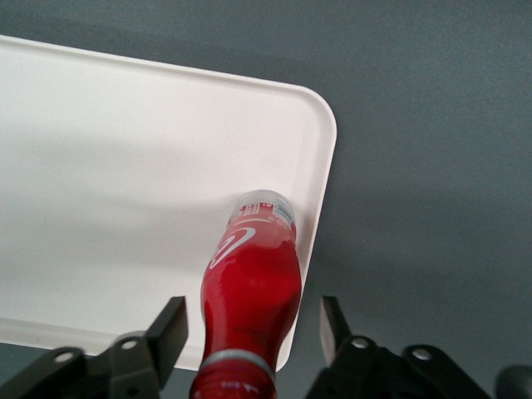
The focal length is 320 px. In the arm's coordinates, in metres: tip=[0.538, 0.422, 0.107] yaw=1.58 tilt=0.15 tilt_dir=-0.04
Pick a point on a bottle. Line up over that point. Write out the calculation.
Bottle: pixel (252, 278)
Spot straight below the gripper: (259, 223)
Error right in the picture ≈ 0.002 m
Error up in the picture ≈ 0.025 m (measured in the arm's xy plane; from this camera angle, the point appears below the landing spot)
Picture right, in the arm's axes = (cos(yaw), sin(yaw)) = (cos(1.58), sin(1.58)) = (-0.009, 1.000)
Picture up, in the arm's axes = (-sin(yaw), cos(yaw)) = (-1.000, -0.009)
Move = error right × picture right + error up × picture up = 0.002 × (-0.009, 1.000) + 0.025 × (-1.000, -0.009) = (-0.025, 0.002) m
Target = tip + move = (0.538, 0.422) + (-0.025, 0.002) = (0.513, 0.424) m
Distance to move = √((-0.025)² + 0.002²) = 0.025 m
Lined up already (within 0.02 m)? 0.025 ≥ 0.02, so no
